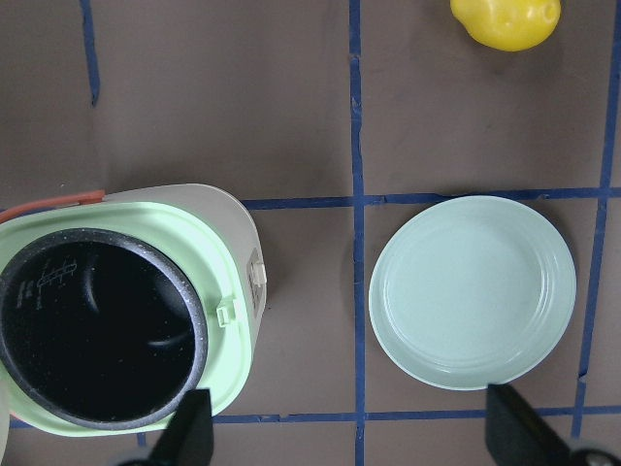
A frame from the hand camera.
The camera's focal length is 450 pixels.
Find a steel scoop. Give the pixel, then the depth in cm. I can't spot any steel scoop.
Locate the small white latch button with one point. [256, 275]
